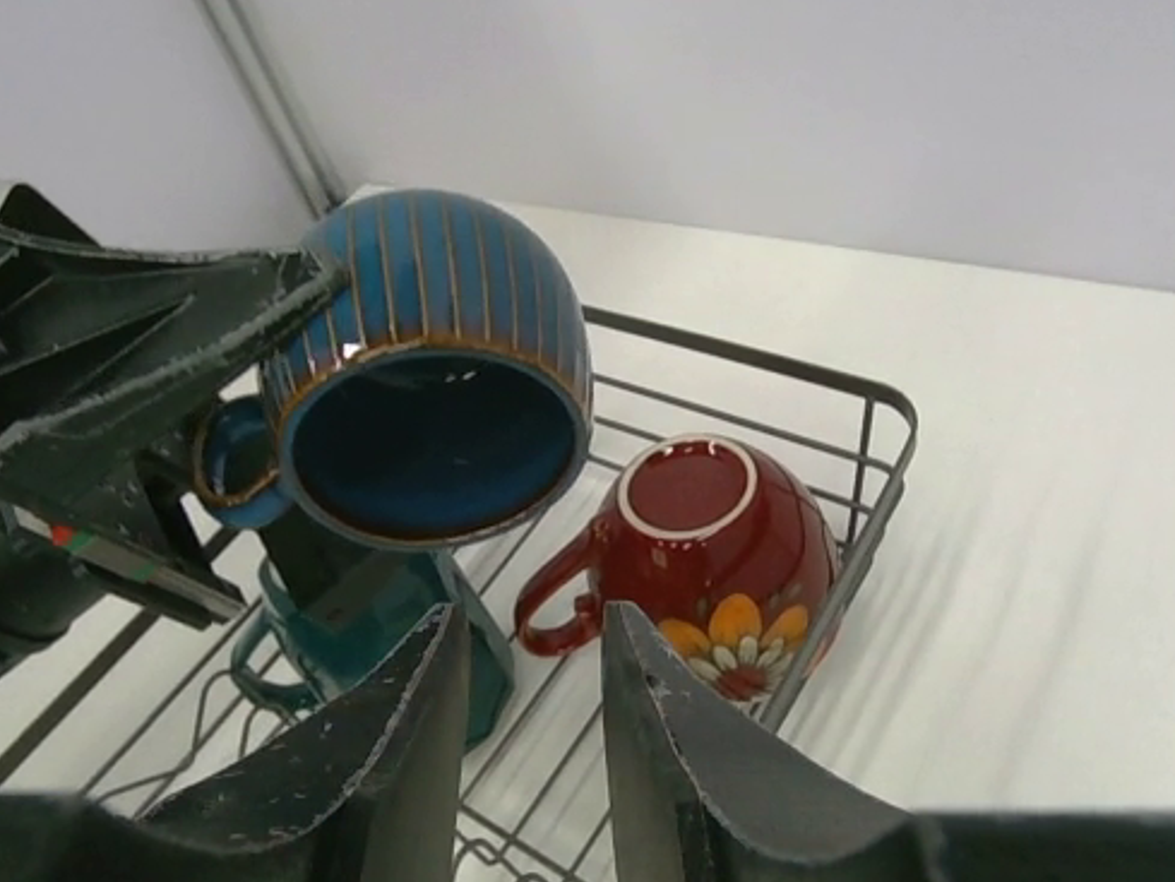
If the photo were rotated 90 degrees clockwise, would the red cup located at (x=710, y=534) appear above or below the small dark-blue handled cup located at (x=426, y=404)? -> below
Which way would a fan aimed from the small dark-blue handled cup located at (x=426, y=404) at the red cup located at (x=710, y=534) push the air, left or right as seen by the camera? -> right
